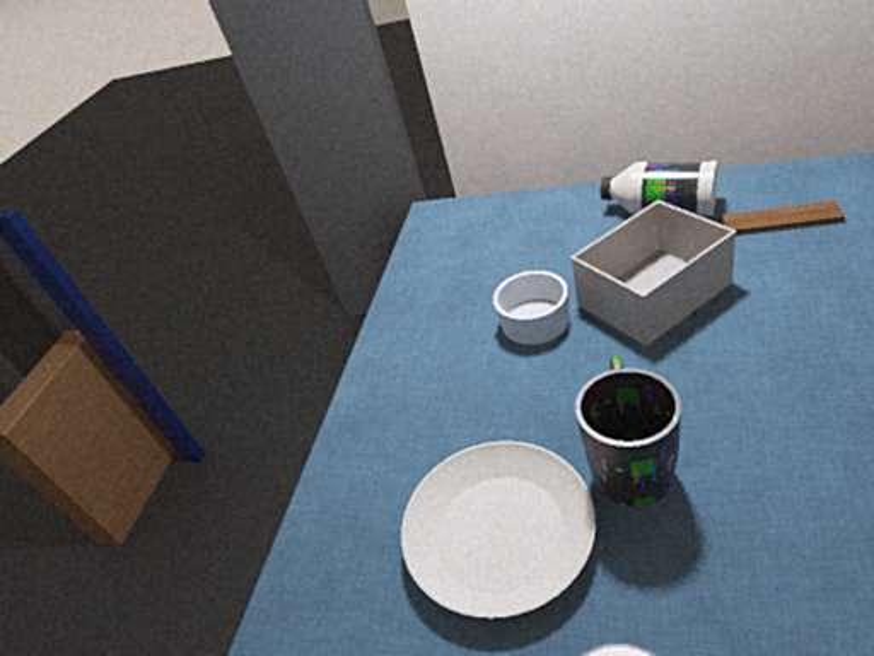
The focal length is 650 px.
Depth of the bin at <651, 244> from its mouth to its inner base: 66 mm
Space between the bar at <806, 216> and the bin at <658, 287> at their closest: 63 mm
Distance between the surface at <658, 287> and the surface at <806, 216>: 252 mm
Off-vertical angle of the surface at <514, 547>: 90 deg
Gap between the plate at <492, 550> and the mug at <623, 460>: 10 mm
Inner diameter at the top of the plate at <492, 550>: 158 mm
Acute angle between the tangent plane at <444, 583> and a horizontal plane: 33 deg
